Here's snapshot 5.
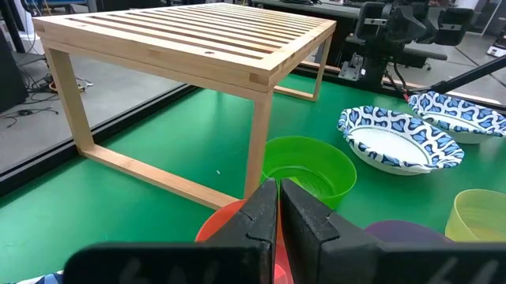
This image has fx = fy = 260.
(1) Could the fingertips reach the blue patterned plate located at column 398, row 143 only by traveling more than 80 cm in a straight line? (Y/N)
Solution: N
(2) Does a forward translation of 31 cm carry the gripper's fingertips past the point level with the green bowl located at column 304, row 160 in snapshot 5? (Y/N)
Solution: Y
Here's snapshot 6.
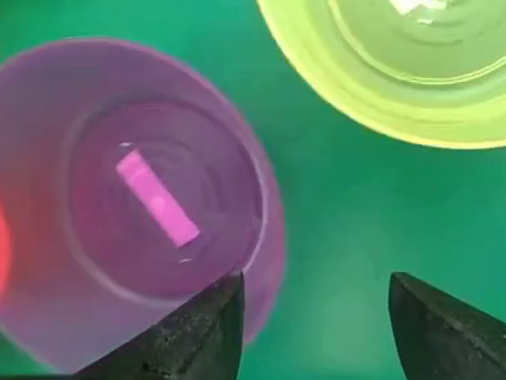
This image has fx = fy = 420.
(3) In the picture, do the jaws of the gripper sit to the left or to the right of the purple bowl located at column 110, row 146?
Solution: right
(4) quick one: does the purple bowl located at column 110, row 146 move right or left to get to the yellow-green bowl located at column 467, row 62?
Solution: right
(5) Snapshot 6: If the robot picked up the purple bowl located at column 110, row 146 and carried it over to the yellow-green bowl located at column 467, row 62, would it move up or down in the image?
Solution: up
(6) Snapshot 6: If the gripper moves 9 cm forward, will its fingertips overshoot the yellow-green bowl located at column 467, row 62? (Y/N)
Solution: Y
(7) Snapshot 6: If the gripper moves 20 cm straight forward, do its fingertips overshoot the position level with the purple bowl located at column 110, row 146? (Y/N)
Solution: Y
